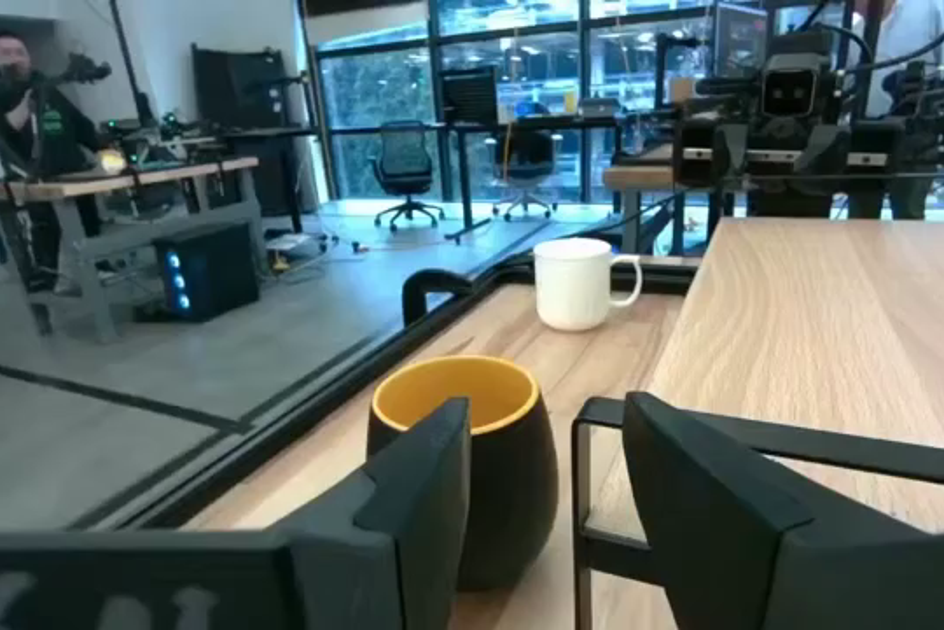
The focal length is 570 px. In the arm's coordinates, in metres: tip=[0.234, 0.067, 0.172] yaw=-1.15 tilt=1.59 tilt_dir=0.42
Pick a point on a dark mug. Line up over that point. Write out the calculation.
Dark mug: at (514, 483)
Where the gripper would land: (545, 604)
Offset right in the image ≈ -0.003 m
Offset up in the image ≈ 0.138 m
Image right, in the arm's axes = (cos(yaw), sin(yaw)) = (cos(-1.15), sin(-1.15)) = (0.408, -0.913)
Image up, in the arm's axes = (-sin(yaw), cos(yaw)) = (0.913, 0.408)
Move = offset right * image right + offset up * image up = -0.003 * (0.408, -0.913) + 0.138 * (0.913, 0.408) = (0.125, 0.059) m
Goal = tip + move = (0.234, 0.067) + (0.125, 0.059) = (0.359, 0.126) m
Length of the move = sqrt(0.125^2 + 0.059^2) = 0.138 m
Lined up to begin with (within 0.02 m)? 0.138 >= 0.02, so no
